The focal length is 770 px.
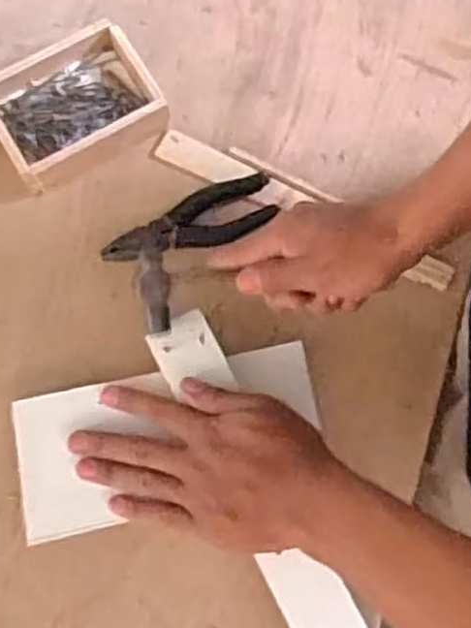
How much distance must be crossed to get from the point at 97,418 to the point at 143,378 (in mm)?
44

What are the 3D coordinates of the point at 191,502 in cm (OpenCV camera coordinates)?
(-3.0, 13.0, 54.6)

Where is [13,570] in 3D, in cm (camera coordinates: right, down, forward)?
(-16.2, 18.6, 58.2)

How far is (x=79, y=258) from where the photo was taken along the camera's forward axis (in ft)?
2.086

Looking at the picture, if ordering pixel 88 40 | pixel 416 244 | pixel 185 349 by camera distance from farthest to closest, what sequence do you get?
pixel 88 40 → pixel 185 349 → pixel 416 244

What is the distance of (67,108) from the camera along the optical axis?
64.2 cm

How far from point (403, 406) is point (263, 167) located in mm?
227

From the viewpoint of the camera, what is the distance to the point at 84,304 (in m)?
0.626

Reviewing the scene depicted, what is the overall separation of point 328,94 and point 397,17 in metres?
0.105

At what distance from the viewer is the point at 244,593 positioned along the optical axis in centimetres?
58.1

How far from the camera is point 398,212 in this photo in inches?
19.64

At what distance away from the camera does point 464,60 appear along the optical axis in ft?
2.227

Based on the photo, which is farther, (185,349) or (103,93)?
(103,93)

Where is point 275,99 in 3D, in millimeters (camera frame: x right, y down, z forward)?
(35, -188, 664)

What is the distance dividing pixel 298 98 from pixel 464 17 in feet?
0.587

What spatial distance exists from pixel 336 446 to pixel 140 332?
17.6 centimetres

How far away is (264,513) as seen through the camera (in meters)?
0.527

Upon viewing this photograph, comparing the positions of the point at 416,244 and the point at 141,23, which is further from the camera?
the point at 141,23

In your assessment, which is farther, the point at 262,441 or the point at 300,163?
the point at 300,163

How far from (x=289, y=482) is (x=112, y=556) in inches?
6.37

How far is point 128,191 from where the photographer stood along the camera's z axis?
0.647 meters

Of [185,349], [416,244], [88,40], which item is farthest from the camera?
[88,40]

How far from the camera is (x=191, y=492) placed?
0.547 m
